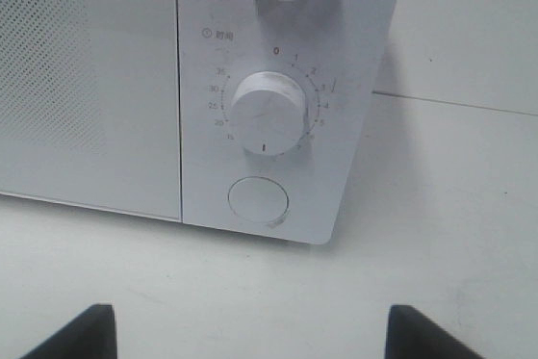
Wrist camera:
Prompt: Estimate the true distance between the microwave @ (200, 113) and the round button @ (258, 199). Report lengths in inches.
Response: 2.4

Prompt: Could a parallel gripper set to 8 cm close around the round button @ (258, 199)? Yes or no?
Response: yes

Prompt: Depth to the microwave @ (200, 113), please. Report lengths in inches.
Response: 9.7

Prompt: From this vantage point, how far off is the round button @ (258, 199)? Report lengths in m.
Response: 0.279

